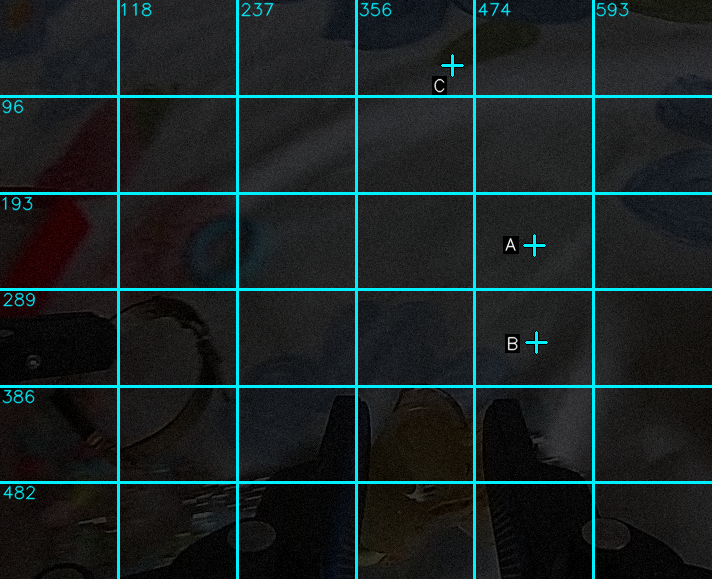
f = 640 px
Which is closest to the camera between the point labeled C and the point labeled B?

point labeled B

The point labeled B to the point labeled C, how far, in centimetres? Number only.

17.4

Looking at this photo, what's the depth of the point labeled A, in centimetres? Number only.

22.3

